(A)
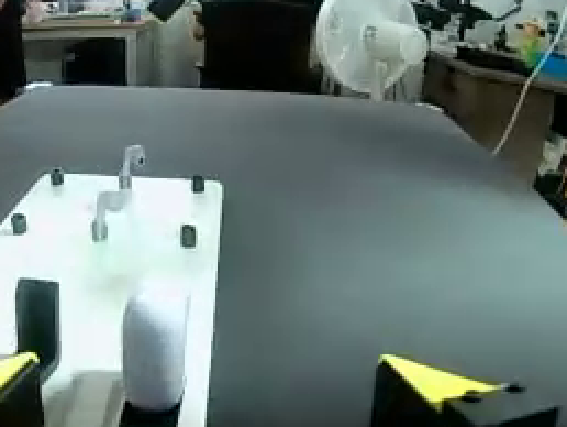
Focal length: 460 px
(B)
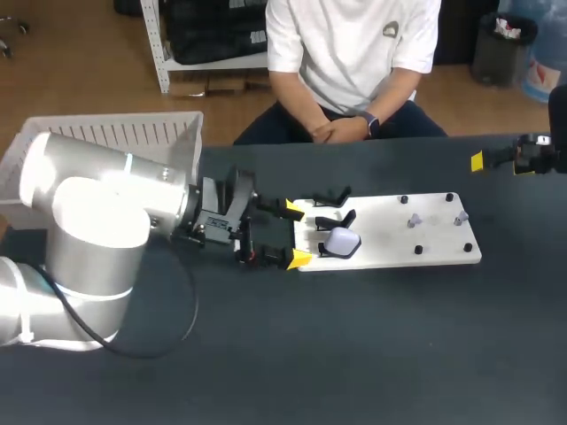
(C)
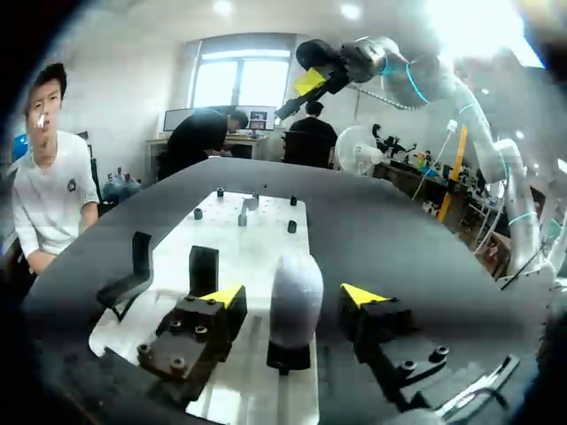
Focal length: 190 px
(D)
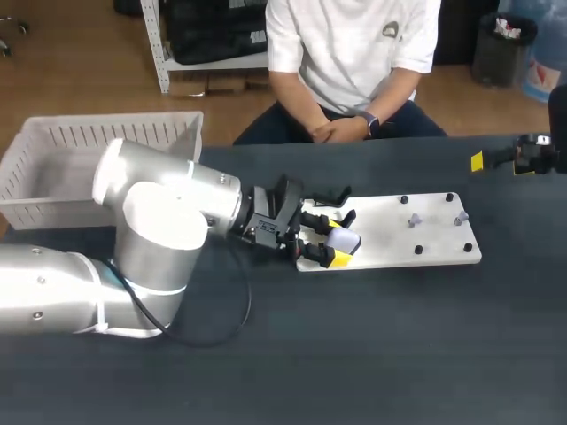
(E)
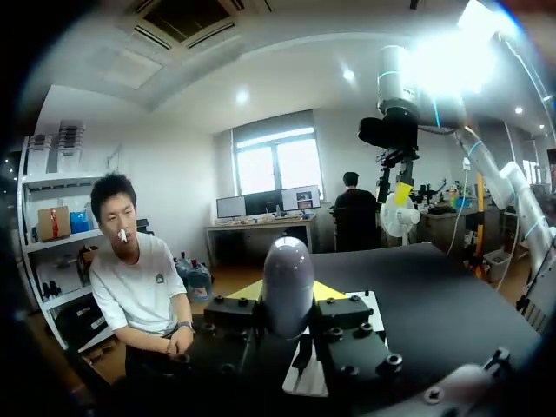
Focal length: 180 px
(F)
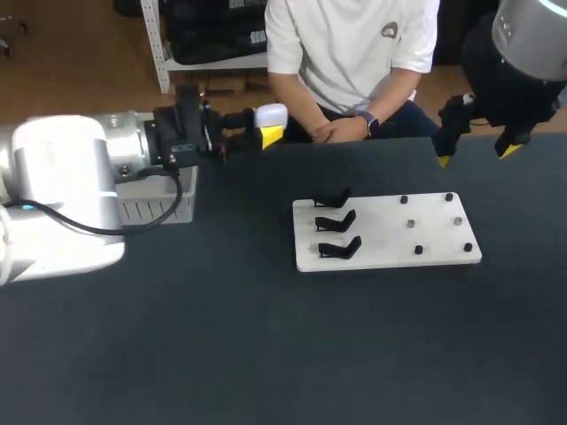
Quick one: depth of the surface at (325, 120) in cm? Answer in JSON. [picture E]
{"estimate_cm": 278.3}
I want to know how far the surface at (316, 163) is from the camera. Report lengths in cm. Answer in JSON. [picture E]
{"estimate_cm": 297.3}
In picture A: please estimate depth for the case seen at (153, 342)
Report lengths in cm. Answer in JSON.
{"estimate_cm": 14.6}
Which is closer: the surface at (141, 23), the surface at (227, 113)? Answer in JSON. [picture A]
{"estimate": "surface at (227, 113)"}
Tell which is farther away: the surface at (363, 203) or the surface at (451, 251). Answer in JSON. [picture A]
{"estimate": "surface at (363, 203)"}
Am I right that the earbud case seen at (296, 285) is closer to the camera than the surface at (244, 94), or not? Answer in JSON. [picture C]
{"estimate": true}
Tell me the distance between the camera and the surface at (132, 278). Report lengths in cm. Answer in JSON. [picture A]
{"estimate_cm": 25.7}
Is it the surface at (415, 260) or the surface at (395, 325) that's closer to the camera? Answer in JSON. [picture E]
{"estimate": "surface at (395, 325)"}
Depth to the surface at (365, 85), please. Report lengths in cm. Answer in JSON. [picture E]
{"estimate_cm": 204.8}
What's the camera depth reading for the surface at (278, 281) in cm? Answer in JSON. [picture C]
{"estimate_cm": 7.5}
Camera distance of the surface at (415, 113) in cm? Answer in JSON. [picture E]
{"estimate_cm": 24.6}
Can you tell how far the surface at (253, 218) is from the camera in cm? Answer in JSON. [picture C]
{"estimate_cm": 23.7}
